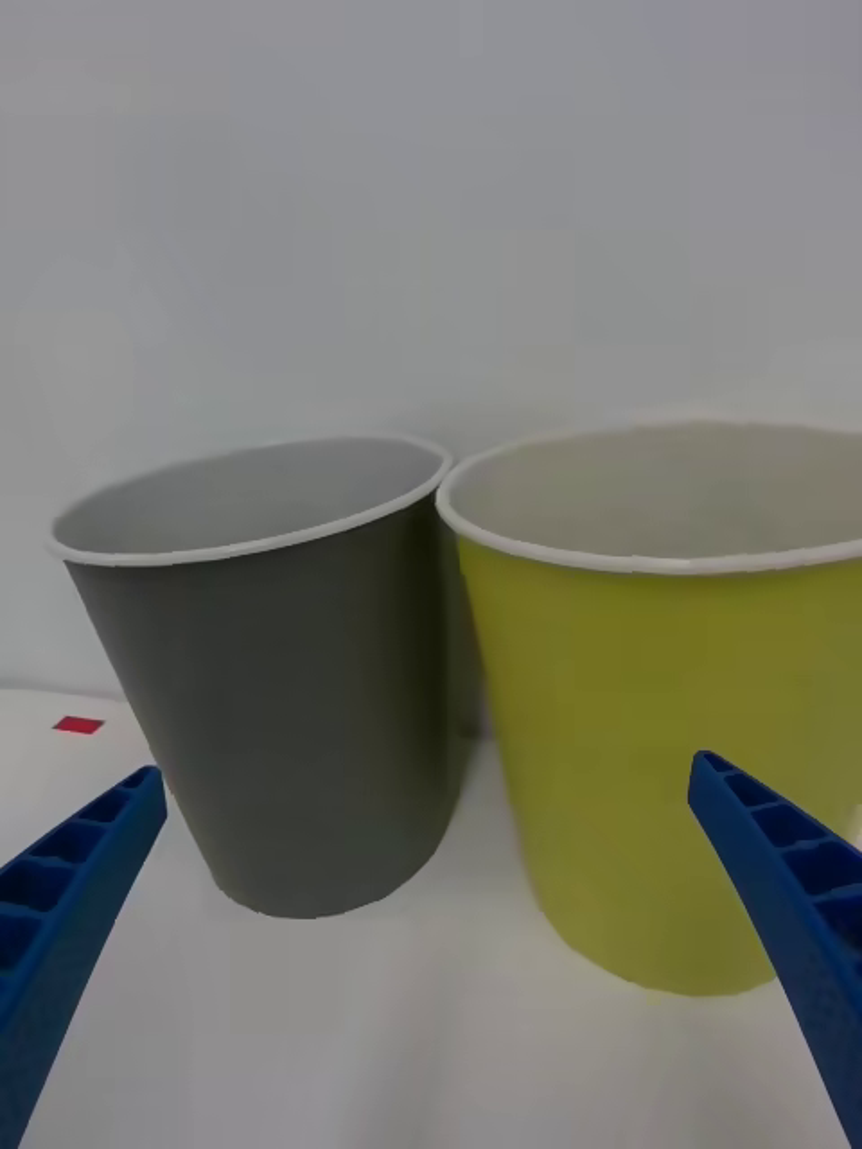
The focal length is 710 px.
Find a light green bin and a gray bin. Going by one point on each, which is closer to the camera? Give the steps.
Light green bin: at (683, 719), depth ≈ 25.1 cm
Gray bin: at (288, 674), depth ≈ 31.6 cm
Depths: 25.1 < 31.6
Closer: light green bin
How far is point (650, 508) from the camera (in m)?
0.403
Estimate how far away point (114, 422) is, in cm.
51.0
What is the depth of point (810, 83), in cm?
31.0
